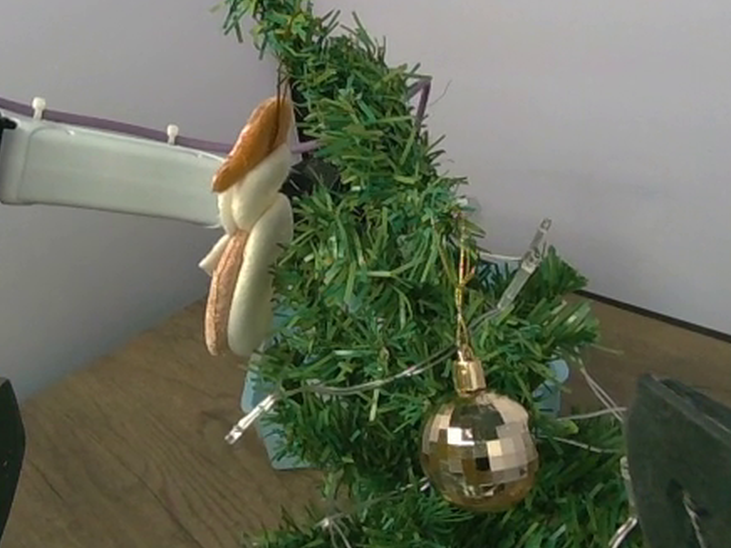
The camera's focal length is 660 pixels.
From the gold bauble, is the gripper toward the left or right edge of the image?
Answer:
left
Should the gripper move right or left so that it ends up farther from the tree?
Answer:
left
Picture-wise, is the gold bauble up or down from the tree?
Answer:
down
